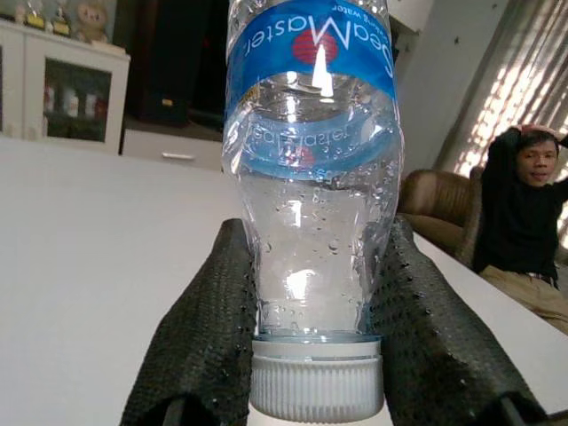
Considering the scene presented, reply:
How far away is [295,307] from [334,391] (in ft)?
0.06

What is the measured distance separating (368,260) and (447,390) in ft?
0.10

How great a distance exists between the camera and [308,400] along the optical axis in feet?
0.22

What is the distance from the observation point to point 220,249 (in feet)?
0.27

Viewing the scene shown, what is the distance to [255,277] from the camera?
0.08 meters

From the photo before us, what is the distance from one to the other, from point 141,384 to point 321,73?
0.08 meters

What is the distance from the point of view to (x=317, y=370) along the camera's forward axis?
0.07m

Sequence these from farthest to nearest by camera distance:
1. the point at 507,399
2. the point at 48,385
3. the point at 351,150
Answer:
the point at 48,385 > the point at 351,150 > the point at 507,399

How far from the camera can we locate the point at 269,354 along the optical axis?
0.228 feet

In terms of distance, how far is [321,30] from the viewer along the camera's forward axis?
0.09 metres

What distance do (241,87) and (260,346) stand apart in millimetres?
67

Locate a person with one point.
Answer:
(523, 223)

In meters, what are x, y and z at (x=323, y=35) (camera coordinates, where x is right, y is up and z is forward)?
(0.010, 0.044, 0.090)

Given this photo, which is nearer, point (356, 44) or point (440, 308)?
point (440, 308)

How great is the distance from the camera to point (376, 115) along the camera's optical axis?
3.59 inches

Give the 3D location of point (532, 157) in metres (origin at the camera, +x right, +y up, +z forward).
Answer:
(0.745, 0.155, 1.072)

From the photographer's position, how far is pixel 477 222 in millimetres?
1170

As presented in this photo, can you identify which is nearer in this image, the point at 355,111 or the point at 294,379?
the point at 294,379
